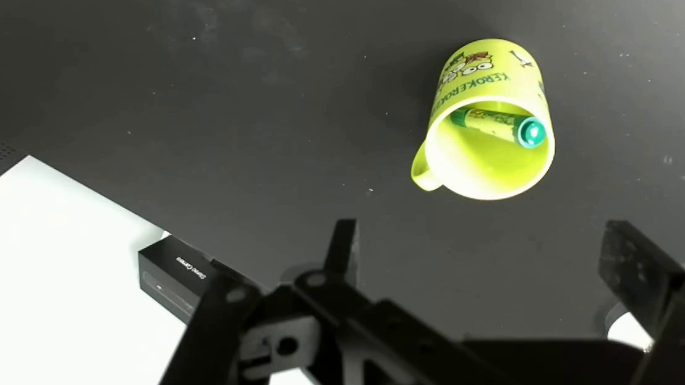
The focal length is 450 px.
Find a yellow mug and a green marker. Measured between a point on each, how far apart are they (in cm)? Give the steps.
Yellow mug: pixel (482, 165), depth ≈ 35.3 cm
Green marker: pixel (517, 128), depth ≈ 28.4 cm
Gap across the image ≈ 2.3 cm
Depth gap = 35.3 − 28.4 = 6.9 cm
Distance = √(gap across the image² + depth gap²) = √(2.3² + 6.9²) = 7.3 cm
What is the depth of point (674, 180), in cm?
41.4
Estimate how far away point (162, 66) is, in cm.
42.5
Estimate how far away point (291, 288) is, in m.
0.114
